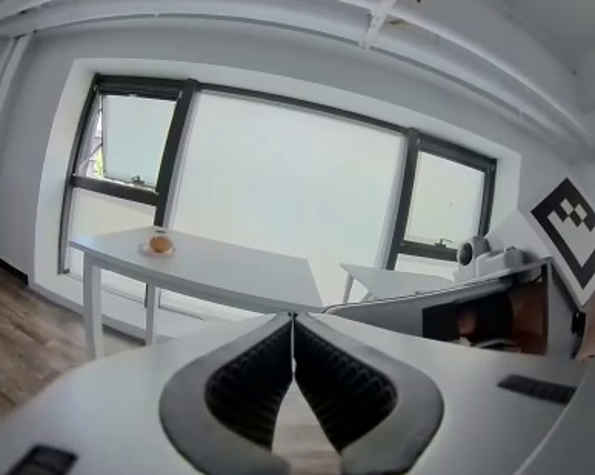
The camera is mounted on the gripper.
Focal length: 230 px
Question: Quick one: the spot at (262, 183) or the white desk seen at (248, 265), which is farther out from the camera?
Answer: the spot at (262, 183)

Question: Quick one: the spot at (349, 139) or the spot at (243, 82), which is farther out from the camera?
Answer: the spot at (349, 139)

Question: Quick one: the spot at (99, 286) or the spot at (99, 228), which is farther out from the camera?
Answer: the spot at (99, 228)

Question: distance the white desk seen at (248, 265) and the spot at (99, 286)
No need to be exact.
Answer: approx. 0.6 metres

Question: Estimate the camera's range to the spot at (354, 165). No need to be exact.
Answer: approx. 1.6 metres

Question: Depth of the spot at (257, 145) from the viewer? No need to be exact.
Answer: approx. 1.5 metres

